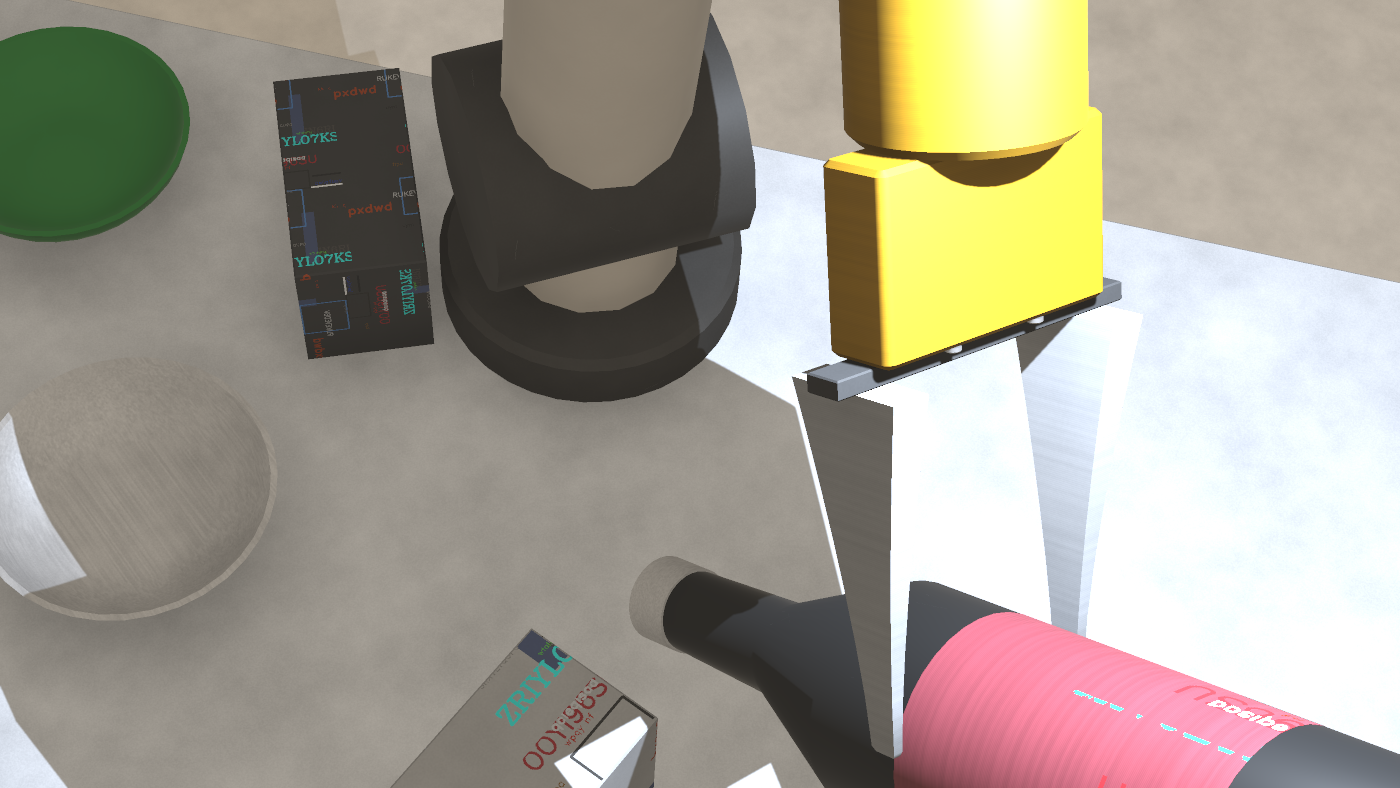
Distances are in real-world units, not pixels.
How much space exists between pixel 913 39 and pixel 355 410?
57.4 centimetres

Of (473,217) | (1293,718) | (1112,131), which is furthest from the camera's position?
(1112,131)

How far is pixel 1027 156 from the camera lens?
28.11 inches

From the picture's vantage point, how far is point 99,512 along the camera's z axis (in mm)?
1157

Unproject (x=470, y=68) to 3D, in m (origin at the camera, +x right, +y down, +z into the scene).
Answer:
(-0.099, -0.140, 1.100)

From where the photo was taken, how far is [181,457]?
46.22 inches

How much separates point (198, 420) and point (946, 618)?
0.514 m

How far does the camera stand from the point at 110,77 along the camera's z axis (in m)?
1.274

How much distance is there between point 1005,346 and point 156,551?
410 millimetres

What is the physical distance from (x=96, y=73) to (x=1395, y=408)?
657 mm

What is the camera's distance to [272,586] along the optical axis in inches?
45.11

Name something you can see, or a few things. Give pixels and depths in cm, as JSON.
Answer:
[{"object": "bowl", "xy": [84, 132], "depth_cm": 126.9}]

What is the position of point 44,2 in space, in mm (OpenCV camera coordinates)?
(-338, -202, 1317)

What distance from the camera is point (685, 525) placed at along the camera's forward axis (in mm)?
1170

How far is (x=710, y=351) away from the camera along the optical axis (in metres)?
1.216

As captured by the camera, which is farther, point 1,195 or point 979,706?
point 1,195

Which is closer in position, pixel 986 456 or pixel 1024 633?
pixel 1024 633

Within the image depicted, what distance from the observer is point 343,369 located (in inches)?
47.53
